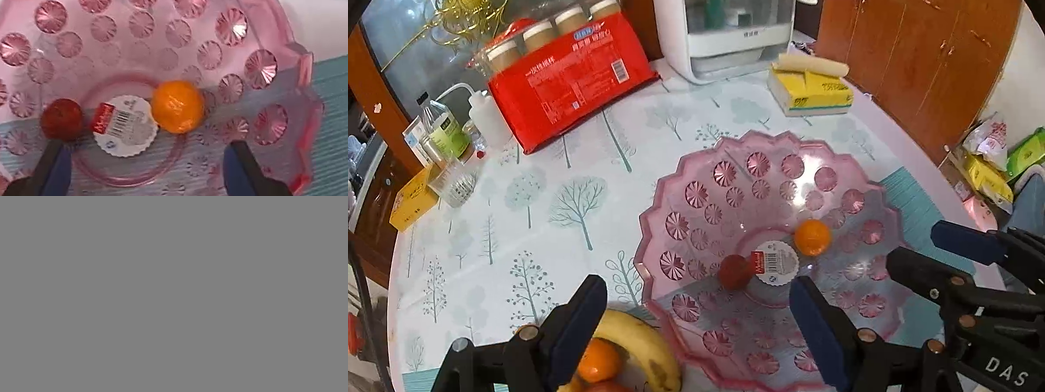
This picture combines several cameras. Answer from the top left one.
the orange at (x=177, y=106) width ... 4 cm.
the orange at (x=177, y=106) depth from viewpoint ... 25 cm.
